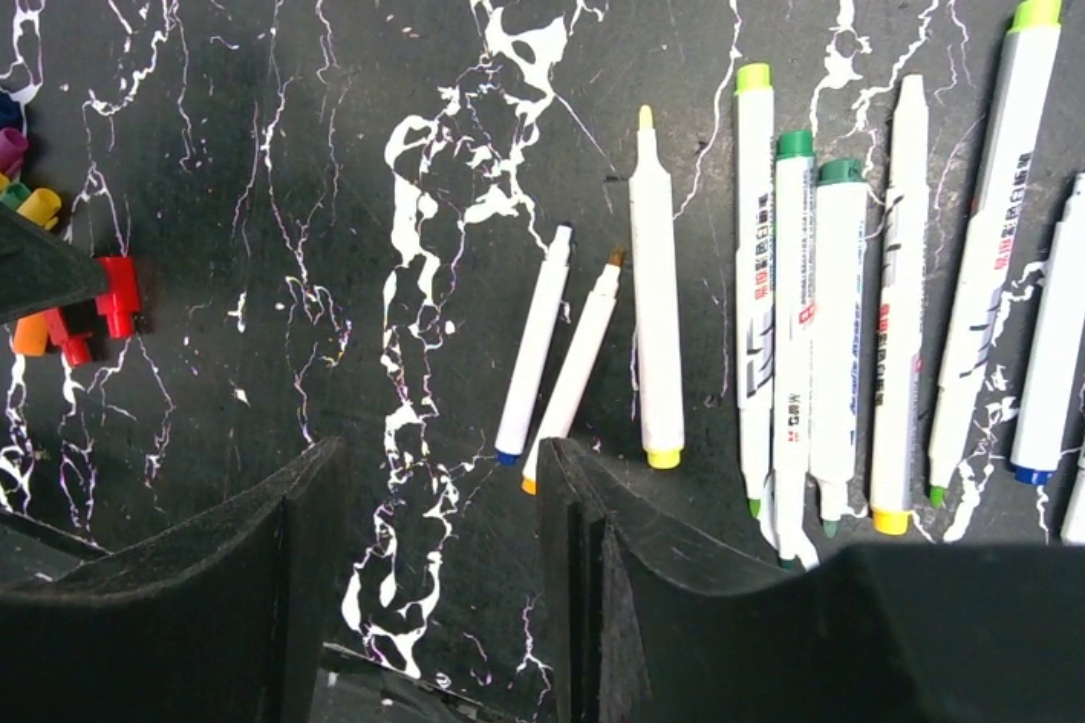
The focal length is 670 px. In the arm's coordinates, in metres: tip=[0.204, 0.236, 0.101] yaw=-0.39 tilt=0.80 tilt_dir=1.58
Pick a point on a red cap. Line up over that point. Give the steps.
Red cap: at (118, 302)
Where the gripper would land: (541, 389)
Error right in the picture ≈ -0.182 m
Error up in the picture ≈ 0.027 m
Picture right, in the arm's axes = (cos(yaw), sin(yaw)) = (cos(-0.39), sin(-0.39)) = (0.925, -0.380)
Picture up, in the arm's axes = (-sin(yaw), cos(yaw)) = (0.380, 0.925)
Move = error right · picture right + error up · picture up = -0.182 · (0.925, -0.380) + 0.027 · (0.380, 0.925) = (-0.158, 0.094) m
New position = tip + move = (0.204, 0.236) + (-0.158, 0.094) = (0.046, 0.330) m
Length of the move = √((-0.158)² + 0.094²) = 0.184 m
Lined up before the move (within 0.02 m)? 0.184 ≥ 0.02, so no
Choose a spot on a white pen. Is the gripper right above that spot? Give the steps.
White pen: at (1075, 251)
Where the gripper would land: (541, 389)
Error right in the picture ≈ 0.141 m
Error up in the picture ≈ 0.045 m
Picture right, in the arm's axes = (cos(yaw), sin(yaw)) = (cos(-0.39), sin(-0.39)) = (0.925, -0.380)
Picture up, in the arm's axes = (-sin(yaw), cos(yaw)) = (0.380, 0.925)
Move = error right · picture right + error up · picture up = 0.141 · (0.925, -0.380) + 0.045 · (0.380, 0.925) = (0.148, -0.012) m
New position = tip + move = (0.204, 0.236) + (0.148, -0.012) = (0.352, 0.224) m
Length of the move = √(0.148² + (-0.012)²) = 0.148 m
Lined up (within 0.02 m)? 0.148 ≥ 0.02, so no
